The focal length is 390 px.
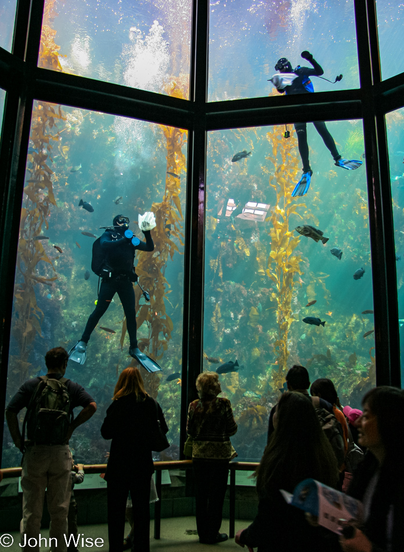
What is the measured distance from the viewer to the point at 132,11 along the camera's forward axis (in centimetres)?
443

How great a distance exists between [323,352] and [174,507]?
6.76 m

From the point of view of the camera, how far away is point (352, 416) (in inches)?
106

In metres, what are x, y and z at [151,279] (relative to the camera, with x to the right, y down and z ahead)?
(-0.58, 0.04, 4.46)

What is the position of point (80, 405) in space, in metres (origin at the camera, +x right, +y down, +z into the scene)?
(-0.81, 0.86, 2.62)

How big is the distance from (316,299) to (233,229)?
4.30 m

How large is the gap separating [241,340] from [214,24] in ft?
18.1

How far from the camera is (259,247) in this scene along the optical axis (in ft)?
25.0

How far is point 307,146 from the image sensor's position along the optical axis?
4.41 metres

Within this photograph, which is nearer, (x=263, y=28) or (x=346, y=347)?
(x=263, y=28)

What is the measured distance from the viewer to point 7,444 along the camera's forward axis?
3967mm

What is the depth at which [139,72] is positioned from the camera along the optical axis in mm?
4441

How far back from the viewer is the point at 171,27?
14.8ft

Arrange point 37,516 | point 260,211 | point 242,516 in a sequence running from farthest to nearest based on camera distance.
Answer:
point 260,211 > point 242,516 > point 37,516

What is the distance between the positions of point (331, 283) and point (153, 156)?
743 cm

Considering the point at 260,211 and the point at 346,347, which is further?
the point at 346,347

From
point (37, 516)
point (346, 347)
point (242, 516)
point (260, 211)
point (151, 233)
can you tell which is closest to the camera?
point (37, 516)

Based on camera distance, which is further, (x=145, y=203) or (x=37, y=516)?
(x=145, y=203)

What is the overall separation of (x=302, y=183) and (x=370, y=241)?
999 mm

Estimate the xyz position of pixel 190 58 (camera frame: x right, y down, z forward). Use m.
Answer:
(-0.13, -2.47, 4.44)

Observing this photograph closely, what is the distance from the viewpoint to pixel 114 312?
4.21 meters

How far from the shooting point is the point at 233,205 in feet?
18.5

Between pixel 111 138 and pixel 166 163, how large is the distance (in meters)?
0.85
